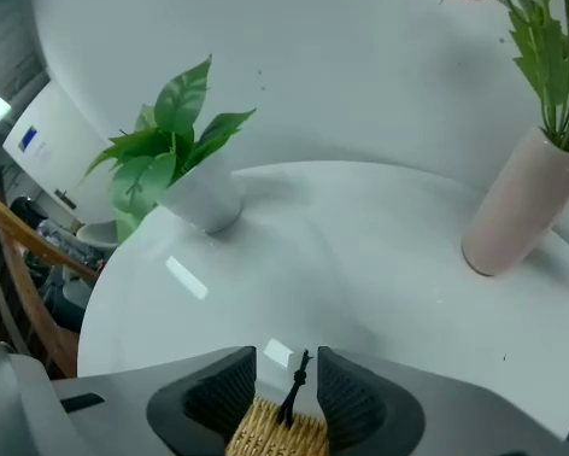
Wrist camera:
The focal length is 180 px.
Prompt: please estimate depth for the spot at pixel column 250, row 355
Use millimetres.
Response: Approx. 85 millimetres.

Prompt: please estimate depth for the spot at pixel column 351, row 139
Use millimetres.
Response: Approx. 263 millimetres.

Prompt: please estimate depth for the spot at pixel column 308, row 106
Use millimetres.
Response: Approx. 262 millimetres.

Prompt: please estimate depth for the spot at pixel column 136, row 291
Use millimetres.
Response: Approx. 261 millimetres.

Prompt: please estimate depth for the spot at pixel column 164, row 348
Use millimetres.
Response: Approx. 178 millimetres.

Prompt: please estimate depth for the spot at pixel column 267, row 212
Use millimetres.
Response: Approx. 273 millimetres.

